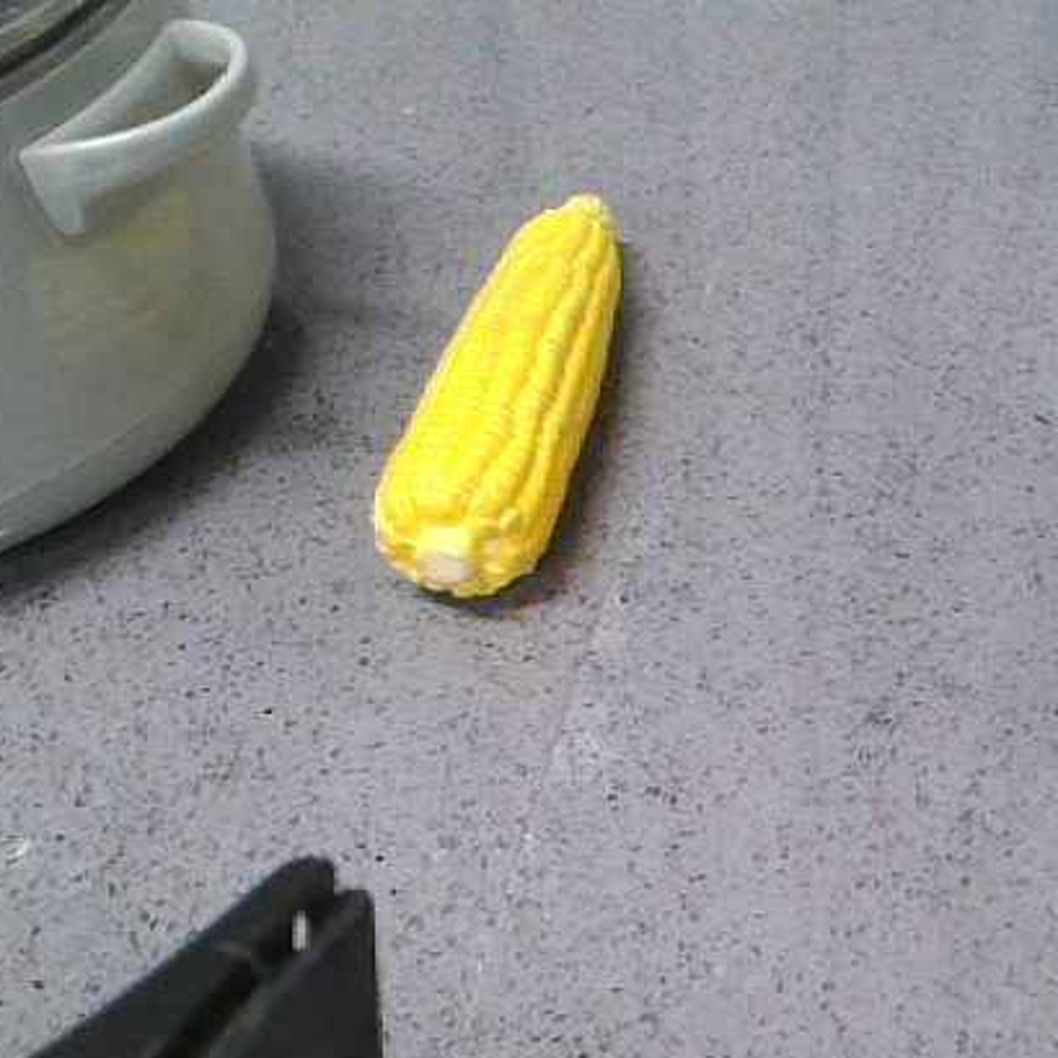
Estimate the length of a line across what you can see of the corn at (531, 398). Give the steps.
True size ~ 4.6 cm
Edge pixels: (437, 368), (587, 417)
Apparent size = sqrt((587 - 437)**2 + (417 - 368)**2) = 158 px
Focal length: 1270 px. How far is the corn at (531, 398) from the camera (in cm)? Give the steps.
Distance from the camera = focal length * true size / apparent size = 1270 * 4.6 / 158 = 37.0 cm
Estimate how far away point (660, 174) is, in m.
0.523
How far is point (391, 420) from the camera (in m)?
0.429
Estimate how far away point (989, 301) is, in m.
0.459
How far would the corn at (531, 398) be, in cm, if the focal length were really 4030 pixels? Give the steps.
Distance from the camera = focal length * true size / apparent size = 4030 * 4.6 / 158 = 117.3 cm
